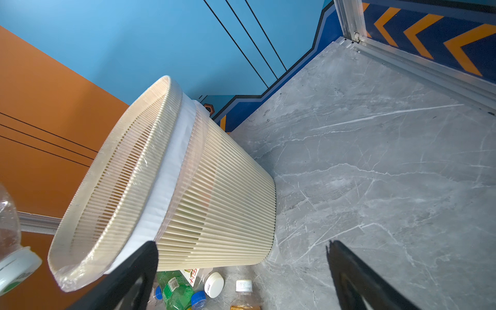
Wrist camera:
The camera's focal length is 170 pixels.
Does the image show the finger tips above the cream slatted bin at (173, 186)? no
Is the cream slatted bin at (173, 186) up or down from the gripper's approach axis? down
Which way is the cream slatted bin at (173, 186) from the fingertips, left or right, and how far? left 7.1 cm
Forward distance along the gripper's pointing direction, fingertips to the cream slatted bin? 8.9 cm
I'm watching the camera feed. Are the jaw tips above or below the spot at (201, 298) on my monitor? above
